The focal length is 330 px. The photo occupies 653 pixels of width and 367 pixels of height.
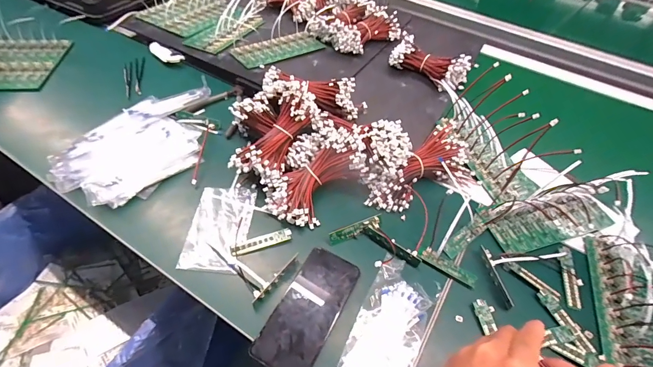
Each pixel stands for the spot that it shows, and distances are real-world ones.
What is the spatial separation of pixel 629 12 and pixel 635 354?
45.41 inches

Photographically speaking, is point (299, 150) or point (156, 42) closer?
point (299, 150)

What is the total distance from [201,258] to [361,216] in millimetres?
231

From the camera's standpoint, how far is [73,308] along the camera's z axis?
0.688m

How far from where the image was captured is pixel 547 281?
0.447 metres

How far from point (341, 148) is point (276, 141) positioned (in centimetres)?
9.9

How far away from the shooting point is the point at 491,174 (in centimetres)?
55.2

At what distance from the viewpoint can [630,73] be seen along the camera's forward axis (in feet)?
2.719

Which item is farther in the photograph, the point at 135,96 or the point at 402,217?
the point at 135,96

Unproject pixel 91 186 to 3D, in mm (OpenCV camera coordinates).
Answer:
(-336, 5, 478)

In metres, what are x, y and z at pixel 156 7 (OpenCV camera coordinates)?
(-0.390, -0.405, 0.768)

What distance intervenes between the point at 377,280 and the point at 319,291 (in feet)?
0.249

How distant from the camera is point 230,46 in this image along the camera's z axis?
27.10 inches

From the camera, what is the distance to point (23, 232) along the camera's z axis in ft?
2.161

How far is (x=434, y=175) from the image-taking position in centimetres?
52.7

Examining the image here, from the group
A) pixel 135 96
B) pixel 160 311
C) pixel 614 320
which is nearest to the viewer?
pixel 614 320

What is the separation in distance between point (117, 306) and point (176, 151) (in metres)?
0.402

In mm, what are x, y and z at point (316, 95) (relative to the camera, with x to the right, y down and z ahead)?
(-16, -150, 571)

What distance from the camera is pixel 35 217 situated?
0.670 m

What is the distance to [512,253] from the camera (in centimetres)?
46.8

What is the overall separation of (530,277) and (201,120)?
565 mm

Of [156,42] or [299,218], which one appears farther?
[156,42]

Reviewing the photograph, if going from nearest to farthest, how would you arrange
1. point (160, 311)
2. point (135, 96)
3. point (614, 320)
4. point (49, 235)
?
point (614, 320)
point (160, 311)
point (135, 96)
point (49, 235)
